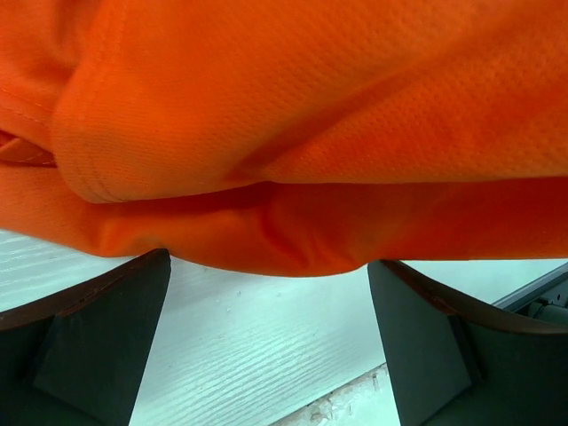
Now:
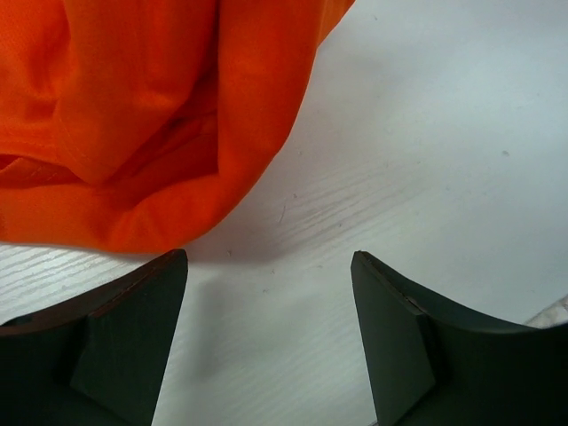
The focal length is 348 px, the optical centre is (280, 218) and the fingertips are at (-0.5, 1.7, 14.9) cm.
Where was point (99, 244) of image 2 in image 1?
[88, 247]
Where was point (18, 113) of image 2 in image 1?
[20, 61]
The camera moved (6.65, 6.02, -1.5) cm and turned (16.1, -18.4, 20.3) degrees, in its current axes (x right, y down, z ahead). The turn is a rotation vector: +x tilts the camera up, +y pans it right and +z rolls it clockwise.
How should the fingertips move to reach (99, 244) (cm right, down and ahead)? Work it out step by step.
Same point in image 1: (88, 247)
Lens distortion: small
Without the rotation = (88, 247) rotated by (-16.1, 18.4, -20.3) degrees = (242, 386)
Disparity in x = 242 - 99 = 143 px
Pixels from centre = 242 - 280 = -38 px
Depth = (focal length × move right - pixels from centre × move ahead) / disparity = (348 × 6.65 - (-38) × (-1.5)) / 143 = (2314.2 - 57) / 143 = 2257.2 / 143 = 15.8 cm
Right of the camera = (x - centre x) × depth / focal length = (99 - 280) × 15.8 / 348 = -8.2 cm
Down from the camera = (y - centre y) × depth / focal length = (244 - 218) × 15.8 / 348 = 1.2 cm
From the fingertips = (right, down, depth) - fingertips = (-8.2, 1.2, 15.8) - (-0.5, 1.7, 14.9) = (-7.7, -0.5, 0.9) cm
Is that point where the fingertips would close? no
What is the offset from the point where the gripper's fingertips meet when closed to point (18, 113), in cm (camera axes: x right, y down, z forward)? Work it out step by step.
Same point in image 1: (20, 61)
Lens distortion: small
Without the rotation = (20, 61) rotated by (-16.1, 18.4, -20.3) degrees = (157, 243)
Disparity in x = 157 - 18 = 139 px
Pixels from centre = 157 - 280 = -123 px
Depth = (focal length × move right - pixels from centre × move ahead) / disparity = (348 × 6.65 - (-123) × (-1.5)) / 139 = (2314.2 - 184.5) / 139 = 2129.7 / 139 = 15.3 cm
Right of the camera ≈ -11.7 cm
Down from the camera ≈ -4.7 cm
From the fingertips = (right, down, depth) - fingertips = (-11.7, -4.7, 15.3) - (-0.5, 1.7, 14.9) = (-11.2, -6.4, 0.4) cm
Is that point where the fingertips would close? no
